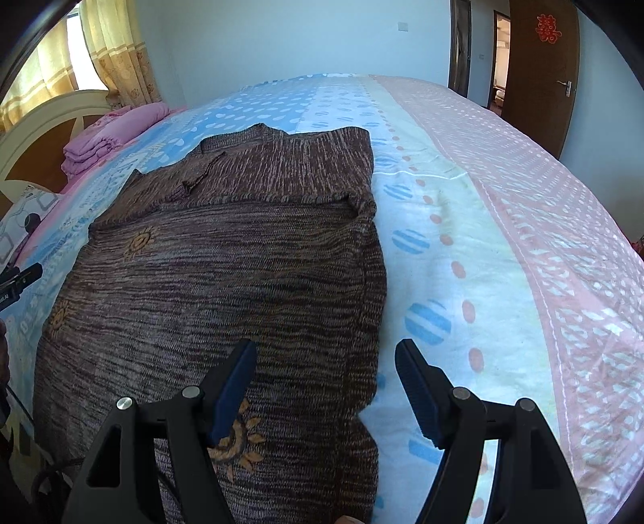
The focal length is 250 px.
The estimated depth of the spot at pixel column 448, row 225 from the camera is 19.7 cm.
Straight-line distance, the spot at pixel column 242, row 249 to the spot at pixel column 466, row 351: 18.3 cm.
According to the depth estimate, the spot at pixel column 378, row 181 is 24.7 cm from the camera.
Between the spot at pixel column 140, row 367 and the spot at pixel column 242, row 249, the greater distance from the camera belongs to the spot at pixel column 242, row 249.
